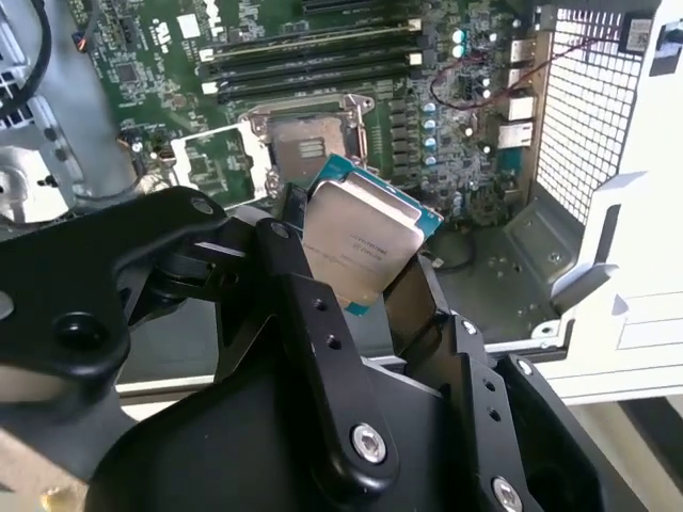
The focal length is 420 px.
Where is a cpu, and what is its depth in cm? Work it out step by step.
Position in the image: (358, 243)
Opposite edges: (310, 191), (401, 269)
Size in the image = sqrt((401 - 310)^2 + (269 - 191)^2) = 120 px
Actual size ≈ 4.2 cm
Depth = focal length * actual size / size in the image = 420 * 4.2 / 120 = 14.7 cm
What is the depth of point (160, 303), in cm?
9.6
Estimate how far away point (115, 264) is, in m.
0.074
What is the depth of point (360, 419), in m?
0.066
